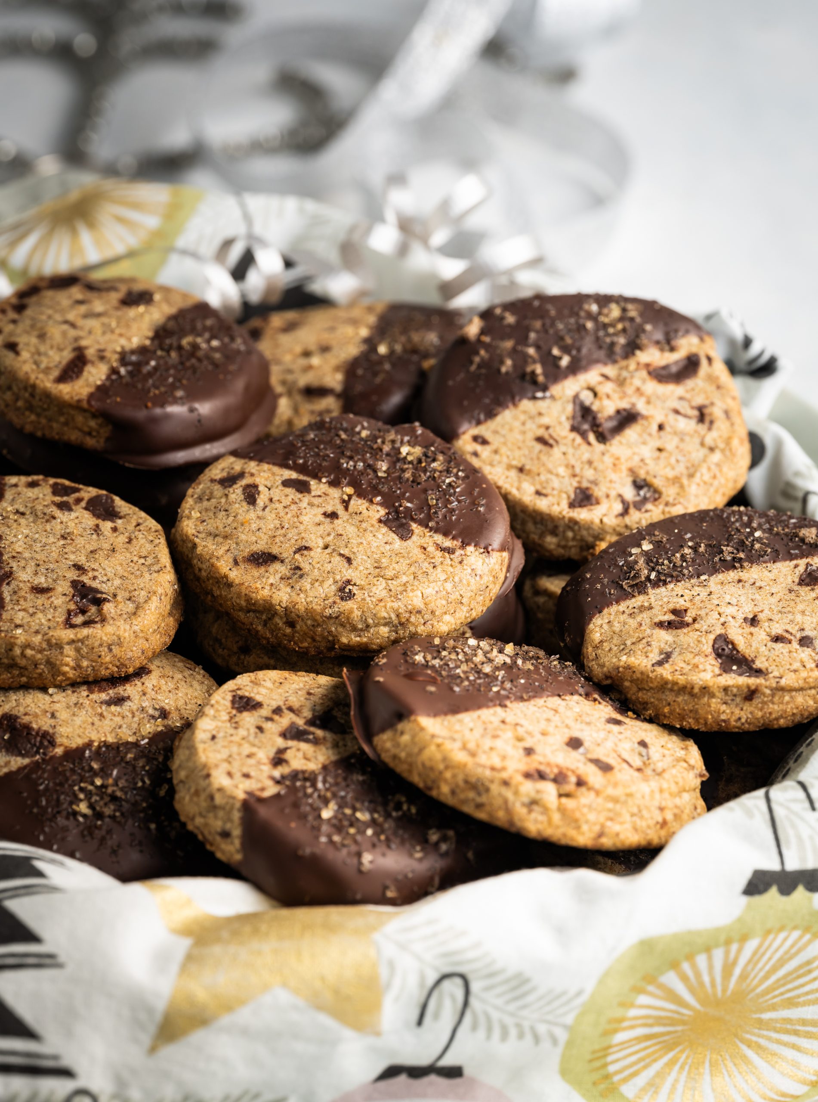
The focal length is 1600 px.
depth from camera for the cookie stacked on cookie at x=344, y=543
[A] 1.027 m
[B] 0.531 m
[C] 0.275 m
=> [C]
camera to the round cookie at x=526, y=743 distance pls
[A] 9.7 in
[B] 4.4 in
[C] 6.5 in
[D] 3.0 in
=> [A]
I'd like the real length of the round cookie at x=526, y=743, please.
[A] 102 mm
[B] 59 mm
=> [B]
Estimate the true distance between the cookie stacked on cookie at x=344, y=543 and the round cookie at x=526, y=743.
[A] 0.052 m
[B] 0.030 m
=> [A]
